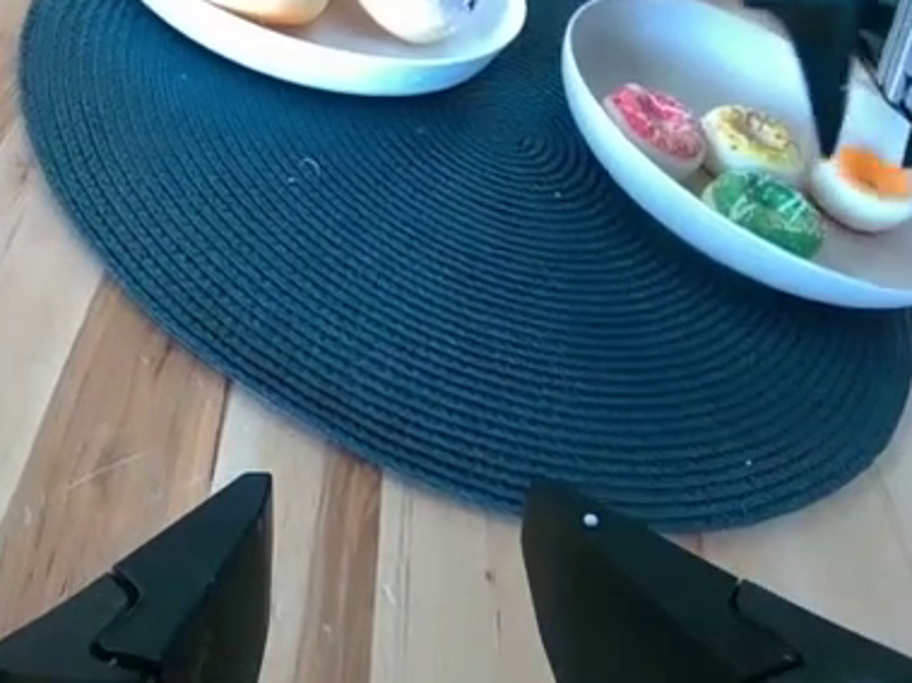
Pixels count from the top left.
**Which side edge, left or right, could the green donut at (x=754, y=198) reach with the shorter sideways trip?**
right

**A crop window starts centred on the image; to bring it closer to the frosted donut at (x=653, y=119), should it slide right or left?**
right

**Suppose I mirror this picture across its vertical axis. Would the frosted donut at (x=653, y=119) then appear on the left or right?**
left

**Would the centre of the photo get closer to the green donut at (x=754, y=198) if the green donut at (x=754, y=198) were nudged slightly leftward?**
yes

